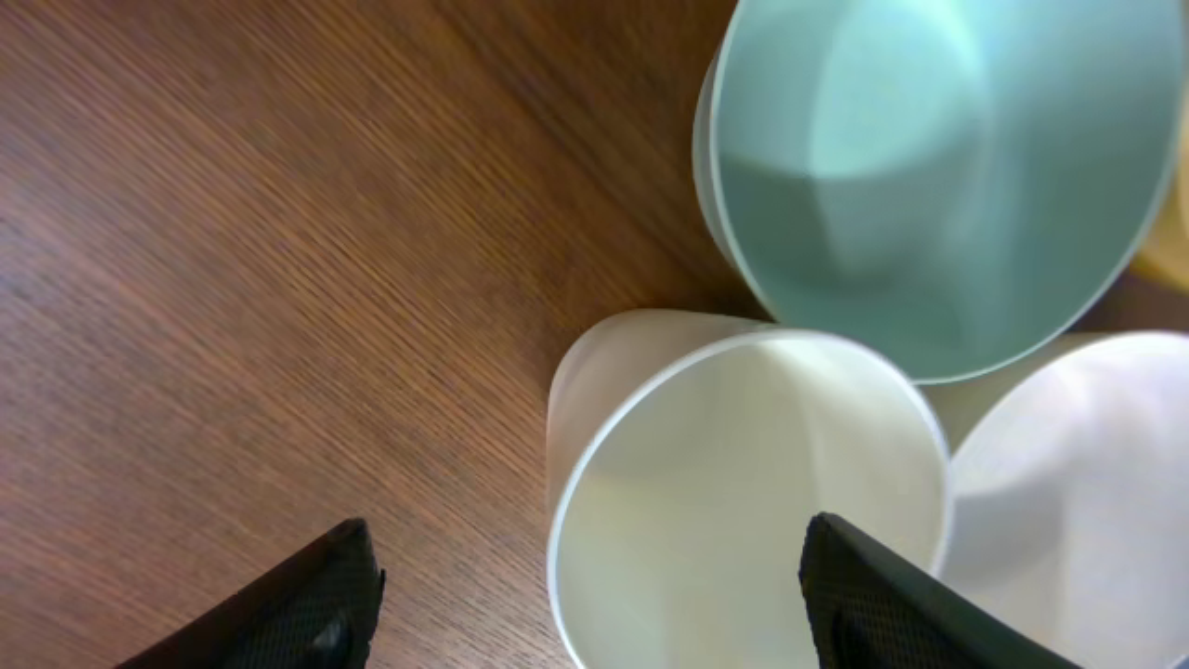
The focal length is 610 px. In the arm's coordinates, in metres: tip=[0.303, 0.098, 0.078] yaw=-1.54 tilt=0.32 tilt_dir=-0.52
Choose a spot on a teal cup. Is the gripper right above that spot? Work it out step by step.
Teal cup: pixel (935, 136)
Where the gripper would land: (543, 397)
Gap right in the image ~ 0.119 m
Gap up in the image ~ 0.078 m
Image right, in the arm's axes = (cos(yaw), sin(yaw)) = (cos(-1.54), sin(-1.54)) = (0.031, -1.000)
Image up, in the arm's axes = (-sin(yaw), cos(yaw)) = (1.000, 0.031)
Move = gap right * image right + gap up * image up = 0.119 * (0.031, -1.000) + 0.078 * (1.000, 0.031) = (0.082, -0.117) m
Target = tip + move = (0.303, 0.098) + (0.082, -0.117) = (0.385, -0.019) m
Length of the move = sqrt(0.082**2 + (-0.117)**2) = 0.143 m
Lined up (within 0.02 m)? 0.143 >= 0.02, so no
